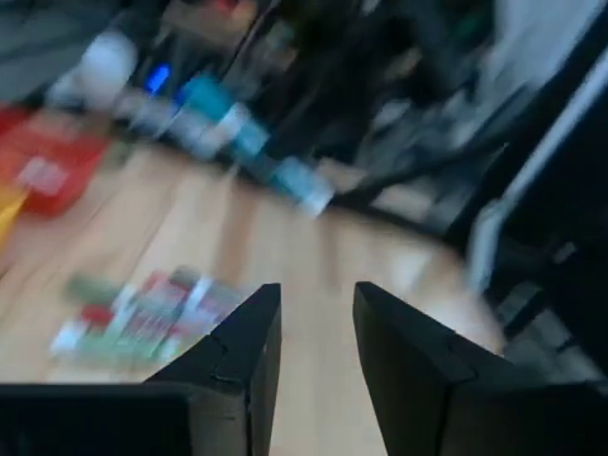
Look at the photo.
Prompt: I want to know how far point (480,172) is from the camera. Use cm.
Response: Approximately 68.8 cm.

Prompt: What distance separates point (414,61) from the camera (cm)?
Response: Approximately 24.5 cm.

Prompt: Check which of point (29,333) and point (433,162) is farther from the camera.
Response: Point (433,162).

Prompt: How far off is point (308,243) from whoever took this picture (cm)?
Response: Approximately 58.0 cm.

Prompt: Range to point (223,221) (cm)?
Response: Approximately 54.8 cm.

